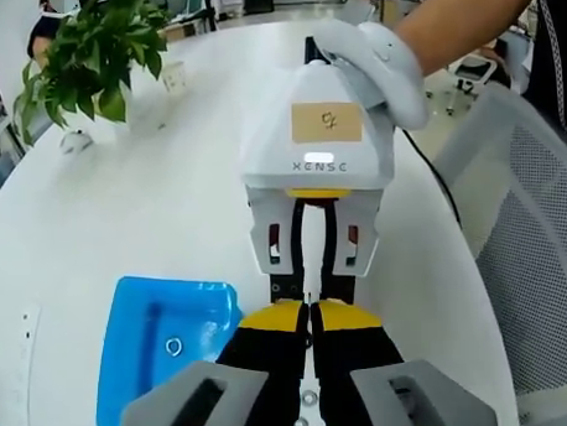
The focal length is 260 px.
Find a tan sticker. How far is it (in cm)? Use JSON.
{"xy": [317, 123], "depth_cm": 9.5}
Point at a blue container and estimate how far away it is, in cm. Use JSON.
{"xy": [168, 323], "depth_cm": 20.8}
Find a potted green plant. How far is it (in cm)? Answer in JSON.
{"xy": [113, 34], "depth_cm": 30.6}
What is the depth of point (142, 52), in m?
0.360
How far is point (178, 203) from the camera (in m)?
0.331
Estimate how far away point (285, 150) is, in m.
0.095
